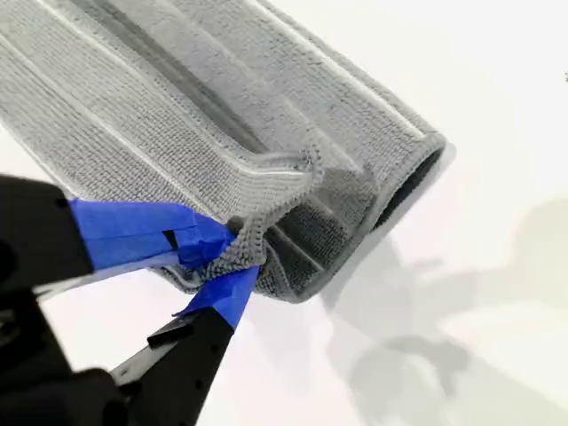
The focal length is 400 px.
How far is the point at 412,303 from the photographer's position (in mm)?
190

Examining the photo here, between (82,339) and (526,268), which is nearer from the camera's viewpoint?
(526,268)

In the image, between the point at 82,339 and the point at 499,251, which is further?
the point at 82,339

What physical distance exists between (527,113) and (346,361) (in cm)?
14.4

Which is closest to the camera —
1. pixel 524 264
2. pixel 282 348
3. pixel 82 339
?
pixel 524 264

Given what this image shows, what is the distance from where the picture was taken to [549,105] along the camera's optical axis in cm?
15.0

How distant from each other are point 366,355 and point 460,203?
0.091 m

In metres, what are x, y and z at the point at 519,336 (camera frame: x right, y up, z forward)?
(0.100, -0.053, 0.173)

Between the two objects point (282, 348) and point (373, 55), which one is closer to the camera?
point (373, 55)

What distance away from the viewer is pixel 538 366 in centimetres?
17.2

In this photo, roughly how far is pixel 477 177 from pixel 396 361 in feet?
0.321

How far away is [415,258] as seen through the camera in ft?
0.607

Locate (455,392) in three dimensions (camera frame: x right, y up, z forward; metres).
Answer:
(0.079, -0.085, 0.190)

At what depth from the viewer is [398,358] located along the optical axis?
19.9 cm

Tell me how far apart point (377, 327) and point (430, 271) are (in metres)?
0.041

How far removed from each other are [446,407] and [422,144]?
12.7cm

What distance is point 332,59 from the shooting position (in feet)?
0.563

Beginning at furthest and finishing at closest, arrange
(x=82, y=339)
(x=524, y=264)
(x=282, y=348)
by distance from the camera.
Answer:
(x=82, y=339) > (x=282, y=348) > (x=524, y=264)

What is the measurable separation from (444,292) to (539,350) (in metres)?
0.044

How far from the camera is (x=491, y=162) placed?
16.3cm

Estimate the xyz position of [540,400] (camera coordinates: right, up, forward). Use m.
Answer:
(0.110, -0.082, 0.174)

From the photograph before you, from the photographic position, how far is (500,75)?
0.155 metres

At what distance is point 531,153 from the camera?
156 millimetres
